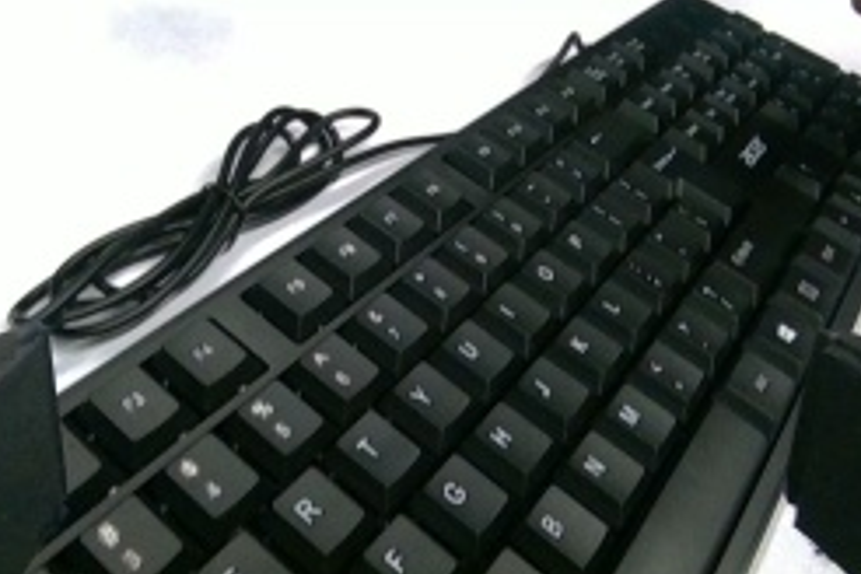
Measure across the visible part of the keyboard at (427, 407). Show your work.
Real span ~ 13.3 cm
Edges: (193, 304), (751, 550)
Span in pixels = sqrt((751 - 193)**2 + (550 - 304)**2) = 610 px
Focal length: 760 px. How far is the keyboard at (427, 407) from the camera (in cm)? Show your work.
Depth = focal length * real span / span in pixels = 760 * 13.3 / 610 = 16.6 cm
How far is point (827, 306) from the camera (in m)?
0.217
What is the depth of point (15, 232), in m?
0.204
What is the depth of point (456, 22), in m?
0.332
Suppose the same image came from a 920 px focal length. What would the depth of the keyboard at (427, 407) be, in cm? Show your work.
Depth = focal length * real span / span in pixels = 920 * 13.3 / 610 = 20.1 cm
